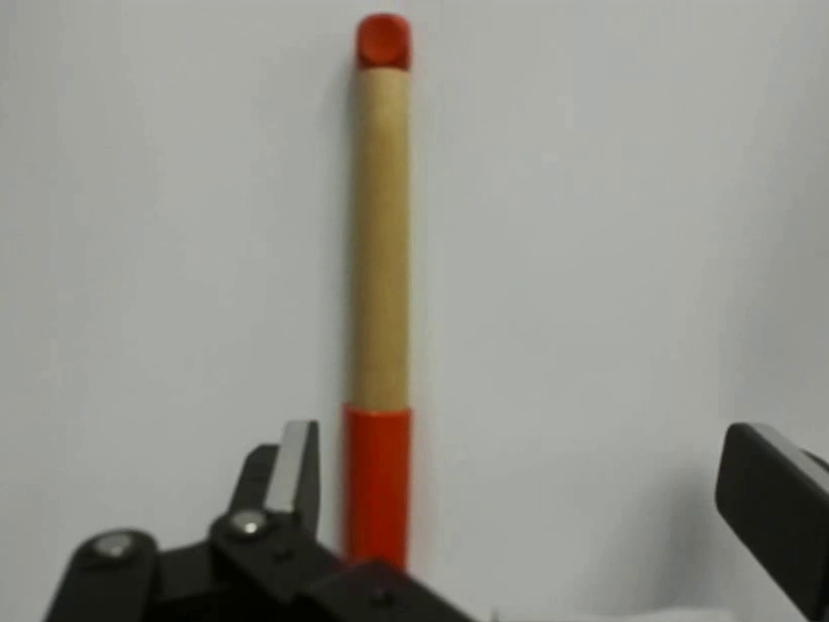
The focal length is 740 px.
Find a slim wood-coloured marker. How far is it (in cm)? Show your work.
Position in the image: (381, 243)
Edges: (350, 290), (410, 291)
Span in the image = sqrt((410 - 350)**2 + (291 - 290)**2) = 60 px
Real span ~ 1.5 cm
Distance from the camera = focal length * real span / span in the image = 740 * 1.5 / 60 = 18.5 cm
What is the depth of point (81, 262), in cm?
20.1
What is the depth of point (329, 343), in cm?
19.3
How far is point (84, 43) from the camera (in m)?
0.192
